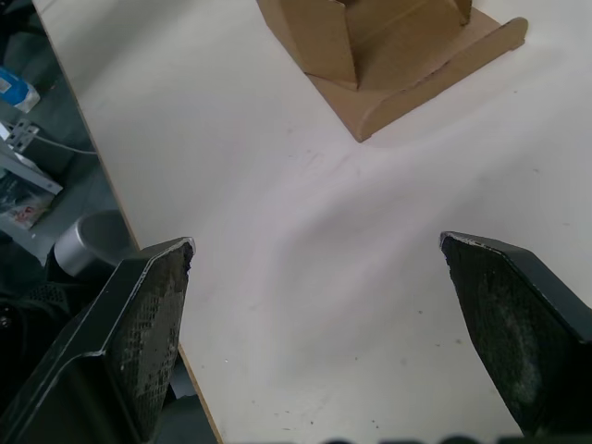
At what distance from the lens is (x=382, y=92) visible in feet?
0.573

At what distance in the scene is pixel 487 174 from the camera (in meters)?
0.144

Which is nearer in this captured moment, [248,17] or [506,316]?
[506,316]

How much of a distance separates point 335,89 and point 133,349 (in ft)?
0.520

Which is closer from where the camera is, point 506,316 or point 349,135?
point 506,316

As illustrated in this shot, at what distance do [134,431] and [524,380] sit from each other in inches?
2.90

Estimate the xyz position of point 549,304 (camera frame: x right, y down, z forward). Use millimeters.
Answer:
(44, 15, 63)

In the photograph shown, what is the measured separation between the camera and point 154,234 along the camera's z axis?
19.2cm

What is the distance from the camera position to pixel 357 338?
0.134m

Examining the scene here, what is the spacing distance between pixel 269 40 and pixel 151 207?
4.91 inches

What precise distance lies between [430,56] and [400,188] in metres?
0.071

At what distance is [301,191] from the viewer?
0.558 ft

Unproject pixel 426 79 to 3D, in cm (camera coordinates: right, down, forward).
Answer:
(5.8, -6.3, 16.1)

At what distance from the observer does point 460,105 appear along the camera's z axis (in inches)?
6.36

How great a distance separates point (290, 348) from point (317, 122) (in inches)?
4.25

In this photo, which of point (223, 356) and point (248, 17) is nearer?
point (223, 356)

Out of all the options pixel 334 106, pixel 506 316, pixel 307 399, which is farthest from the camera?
pixel 334 106

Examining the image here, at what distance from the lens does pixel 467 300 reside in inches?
3.59

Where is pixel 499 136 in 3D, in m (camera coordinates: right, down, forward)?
(0.084, -0.035, 0.150)

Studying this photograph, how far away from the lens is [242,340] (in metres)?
0.150

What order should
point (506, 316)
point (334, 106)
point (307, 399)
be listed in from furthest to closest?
point (334, 106), point (307, 399), point (506, 316)

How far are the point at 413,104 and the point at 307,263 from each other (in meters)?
0.088

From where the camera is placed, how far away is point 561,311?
2.41 inches
